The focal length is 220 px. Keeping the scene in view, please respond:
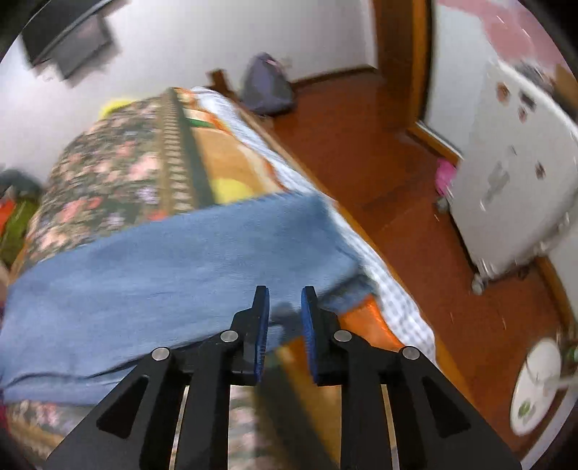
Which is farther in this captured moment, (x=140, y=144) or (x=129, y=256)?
(x=140, y=144)

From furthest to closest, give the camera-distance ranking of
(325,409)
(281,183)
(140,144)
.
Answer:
(140,144), (281,183), (325,409)

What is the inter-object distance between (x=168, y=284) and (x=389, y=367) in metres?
0.166

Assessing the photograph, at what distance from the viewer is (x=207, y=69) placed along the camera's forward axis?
1.129 meters

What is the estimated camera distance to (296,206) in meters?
0.188

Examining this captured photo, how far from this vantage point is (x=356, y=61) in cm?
150.0

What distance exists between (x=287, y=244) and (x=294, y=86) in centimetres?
185.0

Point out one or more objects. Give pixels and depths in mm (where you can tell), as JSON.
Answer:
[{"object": "fan", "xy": [535, 391]}, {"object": "backpack", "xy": [267, 87], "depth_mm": 1188}, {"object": "jeans", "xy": [163, 264], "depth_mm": 170}, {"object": "white appliance", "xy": [513, 203]}]

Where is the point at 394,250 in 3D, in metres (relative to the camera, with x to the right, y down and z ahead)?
(0.432, 0.041, 0.791)

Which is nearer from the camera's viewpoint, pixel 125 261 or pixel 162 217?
pixel 125 261

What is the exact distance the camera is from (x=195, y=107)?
17.59 inches

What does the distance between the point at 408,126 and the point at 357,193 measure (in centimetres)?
61.2

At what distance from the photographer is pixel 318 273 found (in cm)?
17.1

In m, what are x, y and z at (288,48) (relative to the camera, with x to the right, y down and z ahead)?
(0.035, -1.451, 1.226)

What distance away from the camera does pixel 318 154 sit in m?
1.110

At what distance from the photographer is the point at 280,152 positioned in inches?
18.22

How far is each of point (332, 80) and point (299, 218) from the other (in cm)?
202.9

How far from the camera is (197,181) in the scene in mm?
261
